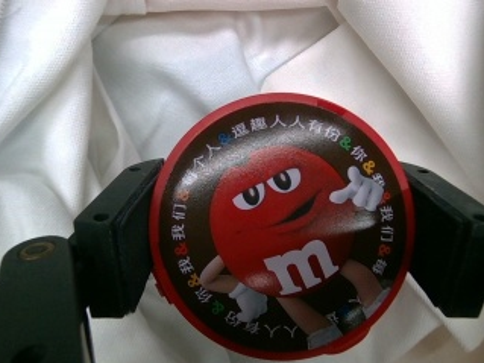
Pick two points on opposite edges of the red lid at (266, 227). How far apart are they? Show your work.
True span ≈ 6.7 cm
Edge pixels: (150, 227), (413, 227)
Span in pixels = 413 - 150 = 263 px
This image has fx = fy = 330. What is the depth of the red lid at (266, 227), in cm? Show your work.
Distance from the camera = focal length × true span / span in pixels = 330 × 6.7 / 263 = 8.4 cm
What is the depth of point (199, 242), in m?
0.083
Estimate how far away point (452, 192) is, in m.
0.084
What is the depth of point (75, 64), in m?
0.129
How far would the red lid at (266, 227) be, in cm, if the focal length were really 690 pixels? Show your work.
Distance from the camera = focal length × true span / span in pixels = 690 × 6.7 / 263 = 17.6 cm
